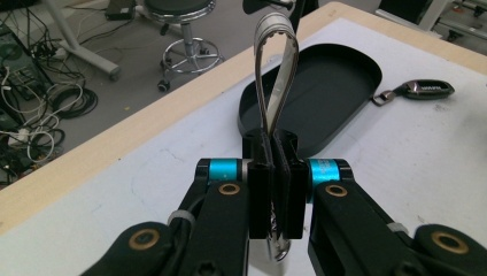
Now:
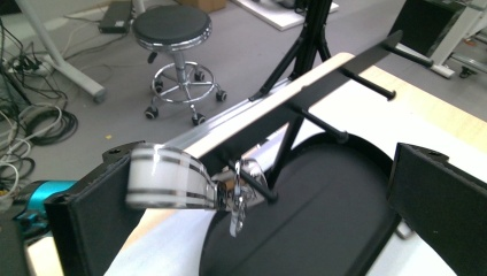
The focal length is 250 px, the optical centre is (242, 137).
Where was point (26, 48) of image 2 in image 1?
[44, 36]
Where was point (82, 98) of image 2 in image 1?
[98, 77]
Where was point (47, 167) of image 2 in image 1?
[76, 136]
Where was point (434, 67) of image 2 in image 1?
[423, 32]
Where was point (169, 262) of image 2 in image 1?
[214, 123]
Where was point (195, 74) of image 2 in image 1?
[201, 50]
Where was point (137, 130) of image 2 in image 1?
[152, 101]
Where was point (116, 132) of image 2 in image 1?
[133, 104]
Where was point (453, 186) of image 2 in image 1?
on the gripper
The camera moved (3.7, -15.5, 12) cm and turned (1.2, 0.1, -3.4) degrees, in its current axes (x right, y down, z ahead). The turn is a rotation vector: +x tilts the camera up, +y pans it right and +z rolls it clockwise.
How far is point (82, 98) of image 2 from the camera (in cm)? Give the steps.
Same point in image 1: (98, 77)
Lens distortion: small
Without the rotation = (98, 77) rotated by (-1.2, -0.1, 3.4) degrees = (102, 74)
Parallax in y = 74 − 98 = -24 px
Pixels from centre = 74 − 137 = -63 px
Depth = (focal length × move down − pixels from centre × move ahead) ÷ parallax = (250 × (-15.5) − (-63) × 12) ÷ (-24) = (-3875 − (-756)) ÷ (-24) = -3119 ÷ (-24) = 130.0 cm
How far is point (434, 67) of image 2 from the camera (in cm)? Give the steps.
Same point in image 1: (423, 32)
Lens distortion: small
Without the rotation = (423, 32) rotated by (-1.2, -0.1, 3.4) degrees = (427, 49)
Parallax in y = 49 − 67 = -18 px
Pixels from centre = 49 − 137 = -88 px
Depth = (focal length × move down − pixels from centre × move ahead) ÷ parallax = (250 × (-15.5) − (-88) × 12) ÷ (-18) = (-3875 − (-1056)) ÷ (-18) = -2819 ÷ (-18) = 156.6 cm
